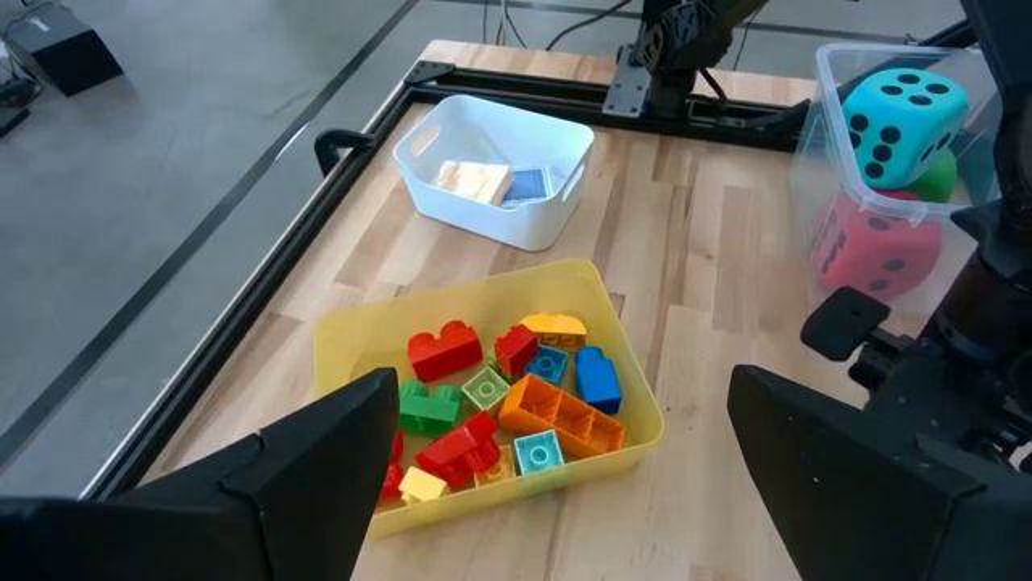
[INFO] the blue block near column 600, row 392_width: 3.6 centimeters
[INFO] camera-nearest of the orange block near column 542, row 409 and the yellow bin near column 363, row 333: the orange block
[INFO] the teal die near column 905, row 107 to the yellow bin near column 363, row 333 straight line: 52.0 centimeters
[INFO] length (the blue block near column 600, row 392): 5.8 centimeters
